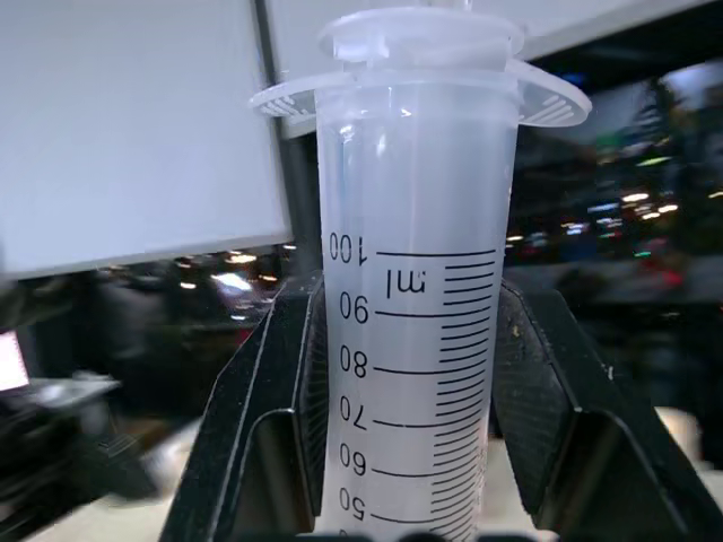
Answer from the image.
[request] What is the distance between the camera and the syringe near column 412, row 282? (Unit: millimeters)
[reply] About 71 millimeters from the camera.
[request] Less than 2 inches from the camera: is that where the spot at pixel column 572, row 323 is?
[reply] Nope
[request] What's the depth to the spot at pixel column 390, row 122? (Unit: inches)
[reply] Approximately 2.7 inches.
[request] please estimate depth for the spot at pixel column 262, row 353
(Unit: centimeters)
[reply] About 6.9 centimeters from the camera.
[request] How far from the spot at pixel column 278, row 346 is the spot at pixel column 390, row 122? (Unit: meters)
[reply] Looks like 0.039 meters.
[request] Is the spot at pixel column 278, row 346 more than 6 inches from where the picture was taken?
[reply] Nope
